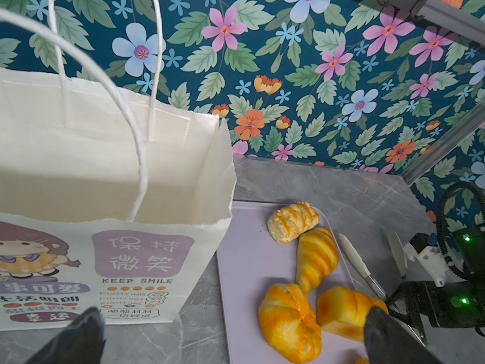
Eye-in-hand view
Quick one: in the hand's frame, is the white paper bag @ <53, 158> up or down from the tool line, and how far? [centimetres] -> 3.0 cm down.
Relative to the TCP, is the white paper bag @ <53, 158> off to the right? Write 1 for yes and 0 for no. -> 0
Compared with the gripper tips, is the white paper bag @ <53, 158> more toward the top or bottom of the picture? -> Top.
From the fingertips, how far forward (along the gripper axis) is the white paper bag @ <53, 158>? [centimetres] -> 19.8 cm forward.
